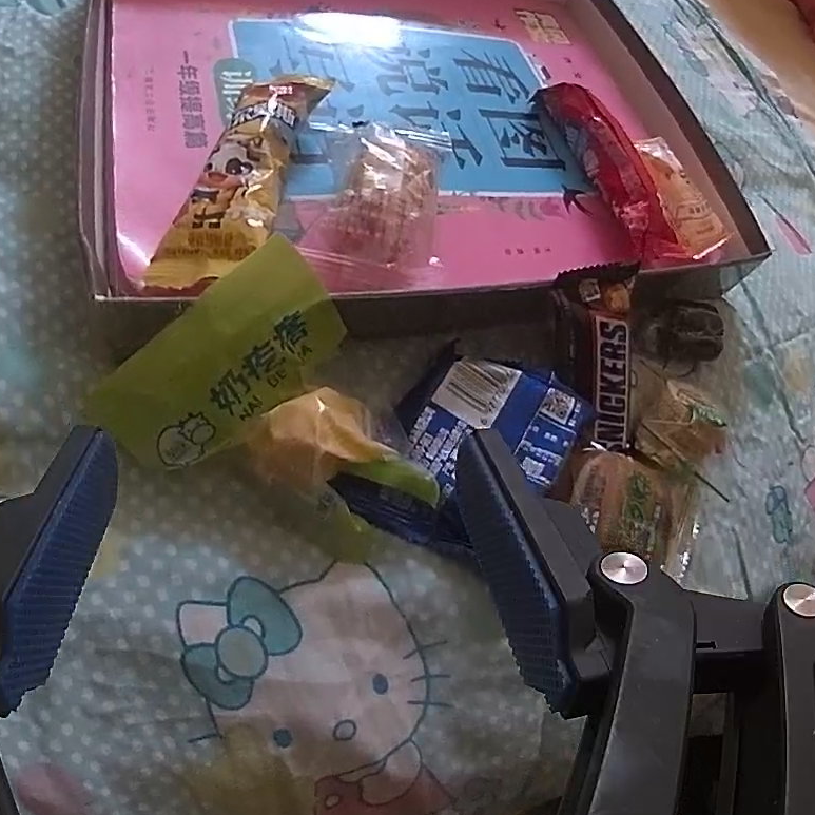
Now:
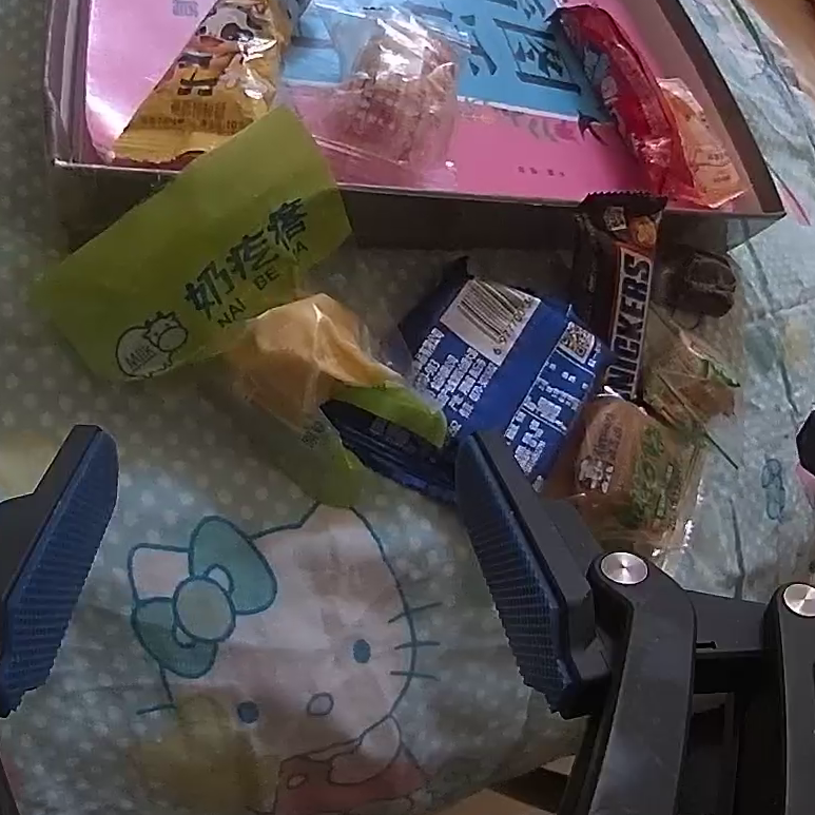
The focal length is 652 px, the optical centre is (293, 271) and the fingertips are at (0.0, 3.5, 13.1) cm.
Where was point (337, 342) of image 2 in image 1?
[338, 427]
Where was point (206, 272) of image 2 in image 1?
[225, 378]
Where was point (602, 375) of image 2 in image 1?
[587, 432]
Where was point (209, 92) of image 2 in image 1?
[218, 224]
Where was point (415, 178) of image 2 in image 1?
[403, 278]
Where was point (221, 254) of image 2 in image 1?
[237, 362]
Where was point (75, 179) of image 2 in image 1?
[113, 309]
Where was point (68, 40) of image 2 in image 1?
[96, 186]
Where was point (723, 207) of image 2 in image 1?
[708, 256]
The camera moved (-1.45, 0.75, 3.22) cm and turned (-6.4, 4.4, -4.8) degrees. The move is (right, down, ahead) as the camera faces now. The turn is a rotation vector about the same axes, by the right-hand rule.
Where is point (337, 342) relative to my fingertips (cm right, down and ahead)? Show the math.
Match in image 1: (338, 427)
Lens distortion: small
With the camera's turn undone = (338, 427) rotated by (6.4, -4.4, 4.8) degrees = (278, 353)
Disparity in x = 278 - 337 = -59 px
Pixels from centre = 278 - 293 = -15 px
Depth = (focal length * move right - pixels from centre * move ahead) / disparity = (652 * (-1.45) - (-15) * 3.22) / (-59) = (-945.4 - (-48.3)) / (-59) = -897.1 / (-59) = 15.2 cm
Right of the camera = (x - centre x) * depth / focal length = (337 - 293) * 15.2 / 652 = 1.0 cm
Down from the camera = (y - centre y) * depth / focal length = (342 - 271) * 15.2 / 652 = 1.7 cm
From the fingertips = (right, down, depth) - fingertips = (1.0, 1.7, 15.2) - (0.0, 3.5, 13.1) = (1.0, -1.8, 2.1) cm
Between the fingers? no
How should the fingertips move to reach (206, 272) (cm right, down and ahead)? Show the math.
Match in image 1: (225, 378)
Lens distortion: small
With the camera's turn undone = (225, 378) rotated by (6.4, -4.4, 4.8) degrees = (169, 297)
Disparity in x = 169 - 206 = -37 px
Pixels from centre = 169 - 293 = -124 px
Depth = (focal length * move right - pixels from centre * move ahead) / disparity = (652 * (-1.45) - (-124) * 3.22) / (-37) = (-945.4 - (-399.28)) / (-37) = -546.12 / (-37) = 14.8 cm
Right of the camera = (x - centre x) * depth / focal length = (206 - 293) * 14.8 / 652 = -2.0 cm
Down from the camera = (y - centre y) * depth / focal length = (272 - 271) * 14.8 / 652 = 0.0 cm
From the fingertips = (right, down, depth) - fingertips = (-2.0, 0.0, 14.8) - (0.0, 3.5, 13.1) = (-2.0, -3.5, 1.7) cm
Between the fingers? no
